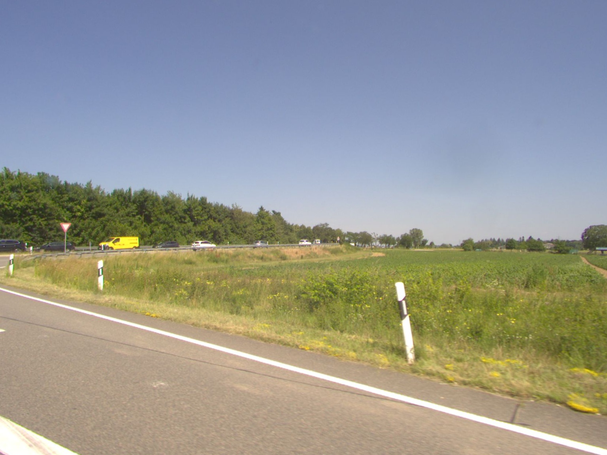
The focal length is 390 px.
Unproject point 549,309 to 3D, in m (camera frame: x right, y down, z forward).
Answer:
(5.07, 1.64, 8.12)

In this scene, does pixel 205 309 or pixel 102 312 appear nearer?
pixel 102 312

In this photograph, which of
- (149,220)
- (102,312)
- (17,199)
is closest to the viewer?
(102,312)

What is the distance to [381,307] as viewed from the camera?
9.14 m

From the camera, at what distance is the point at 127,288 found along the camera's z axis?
47.6 ft

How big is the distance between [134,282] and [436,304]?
40.3ft

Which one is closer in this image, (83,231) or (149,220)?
(83,231)

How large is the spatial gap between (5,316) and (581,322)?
1108 cm

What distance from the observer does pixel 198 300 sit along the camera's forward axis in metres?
10.5

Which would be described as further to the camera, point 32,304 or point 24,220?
point 24,220

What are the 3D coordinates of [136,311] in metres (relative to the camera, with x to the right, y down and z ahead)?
(-3.72, 1.80, 8.47)

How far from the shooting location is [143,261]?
128 ft

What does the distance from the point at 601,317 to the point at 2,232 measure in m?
57.2

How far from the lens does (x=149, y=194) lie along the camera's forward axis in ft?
222

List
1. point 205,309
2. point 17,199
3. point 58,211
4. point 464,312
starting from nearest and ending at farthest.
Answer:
1. point 464,312
2. point 205,309
3. point 17,199
4. point 58,211

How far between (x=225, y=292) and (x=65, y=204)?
54435 mm

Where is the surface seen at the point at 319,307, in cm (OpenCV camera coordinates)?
(37, 179, 902)

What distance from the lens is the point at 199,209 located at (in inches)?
2925

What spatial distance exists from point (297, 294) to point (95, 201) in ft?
183

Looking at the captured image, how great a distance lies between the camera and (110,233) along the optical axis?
187ft

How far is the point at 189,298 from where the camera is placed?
12012mm

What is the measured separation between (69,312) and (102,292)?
3163mm

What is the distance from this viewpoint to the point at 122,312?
8.32 metres
